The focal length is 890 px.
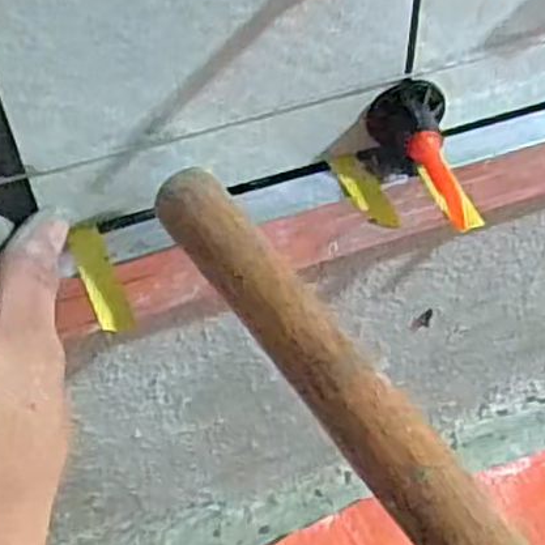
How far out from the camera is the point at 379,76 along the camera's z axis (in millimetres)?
345

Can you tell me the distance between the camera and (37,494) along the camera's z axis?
0.931 feet

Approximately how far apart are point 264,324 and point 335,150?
0.103 metres

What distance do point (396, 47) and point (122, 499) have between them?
38.5cm

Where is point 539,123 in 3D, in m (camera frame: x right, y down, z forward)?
(0.118, -0.066, 0.394)

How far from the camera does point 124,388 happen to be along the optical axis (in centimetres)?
50.1

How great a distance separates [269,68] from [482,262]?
0.256 meters

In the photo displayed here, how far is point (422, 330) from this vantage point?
575 mm

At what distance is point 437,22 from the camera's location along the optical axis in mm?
335

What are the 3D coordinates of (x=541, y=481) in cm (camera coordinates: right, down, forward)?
(21.4, 16.6, 69.9)

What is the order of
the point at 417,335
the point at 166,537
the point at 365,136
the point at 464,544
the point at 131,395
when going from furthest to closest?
the point at 166,537 > the point at 417,335 > the point at 131,395 > the point at 365,136 > the point at 464,544

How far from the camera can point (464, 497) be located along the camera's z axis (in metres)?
0.248

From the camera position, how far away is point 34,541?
0.283m

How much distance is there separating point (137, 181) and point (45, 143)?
41 millimetres

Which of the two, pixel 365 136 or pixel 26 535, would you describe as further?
pixel 365 136

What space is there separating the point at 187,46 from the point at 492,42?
0.126 m

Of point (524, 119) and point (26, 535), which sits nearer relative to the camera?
point (26, 535)

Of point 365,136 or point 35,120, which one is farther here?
point 365,136

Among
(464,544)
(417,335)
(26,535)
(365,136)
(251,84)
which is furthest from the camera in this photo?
(417,335)

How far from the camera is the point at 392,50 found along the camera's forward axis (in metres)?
0.338

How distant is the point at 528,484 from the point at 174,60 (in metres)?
0.515

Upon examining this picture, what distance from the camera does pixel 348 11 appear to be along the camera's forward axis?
316 millimetres

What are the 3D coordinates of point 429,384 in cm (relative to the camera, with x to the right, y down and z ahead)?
(11.3, 8.1, 63.6)
